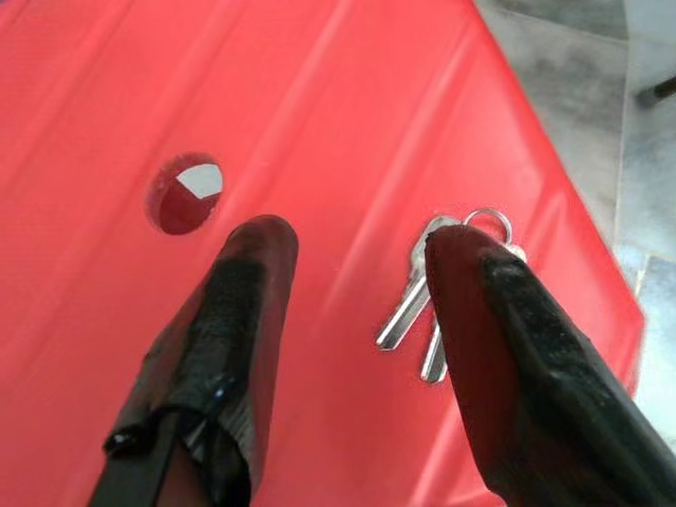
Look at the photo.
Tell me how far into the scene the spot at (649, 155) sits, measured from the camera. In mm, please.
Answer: 557 millimeters.
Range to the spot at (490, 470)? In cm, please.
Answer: 6.5 centimeters.
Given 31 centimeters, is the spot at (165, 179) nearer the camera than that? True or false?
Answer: True.
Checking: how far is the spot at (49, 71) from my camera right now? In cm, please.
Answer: 14.4 centimeters.
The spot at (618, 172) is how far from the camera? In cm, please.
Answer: 55.6 centimeters.
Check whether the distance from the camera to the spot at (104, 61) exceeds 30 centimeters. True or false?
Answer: False.
